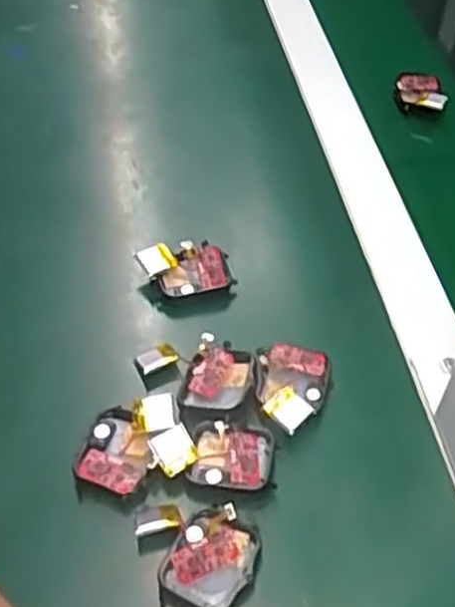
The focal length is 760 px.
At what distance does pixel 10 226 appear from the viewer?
1.669 feet

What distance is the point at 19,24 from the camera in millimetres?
642

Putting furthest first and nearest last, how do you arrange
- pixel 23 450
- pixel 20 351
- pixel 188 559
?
pixel 20 351
pixel 23 450
pixel 188 559

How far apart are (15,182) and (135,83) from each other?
0.14 meters

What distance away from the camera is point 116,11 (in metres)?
0.67

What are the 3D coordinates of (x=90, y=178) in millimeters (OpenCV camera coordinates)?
(-96, -88, 538)

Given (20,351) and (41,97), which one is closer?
(20,351)

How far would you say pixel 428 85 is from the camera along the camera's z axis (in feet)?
1.97

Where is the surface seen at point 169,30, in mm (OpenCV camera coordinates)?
(-48, -226, 623)

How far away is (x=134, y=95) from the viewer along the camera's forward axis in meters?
0.60

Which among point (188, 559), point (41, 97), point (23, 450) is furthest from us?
point (41, 97)

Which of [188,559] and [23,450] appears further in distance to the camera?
[23,450]

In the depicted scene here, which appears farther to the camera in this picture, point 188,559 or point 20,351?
point 20,351

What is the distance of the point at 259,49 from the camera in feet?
1.95

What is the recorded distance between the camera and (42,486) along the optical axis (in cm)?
38.9

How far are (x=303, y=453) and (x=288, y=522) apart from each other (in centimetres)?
4.0

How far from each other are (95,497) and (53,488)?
2.1 centimetres

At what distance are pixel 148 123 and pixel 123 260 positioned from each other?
144 millimetres

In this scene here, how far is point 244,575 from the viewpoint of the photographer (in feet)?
1.17

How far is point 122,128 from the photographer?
1.883 ft

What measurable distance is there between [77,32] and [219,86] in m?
0.14

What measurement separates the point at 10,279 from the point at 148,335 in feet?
0.33

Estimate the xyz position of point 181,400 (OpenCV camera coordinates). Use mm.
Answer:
(-24, 51, 410)
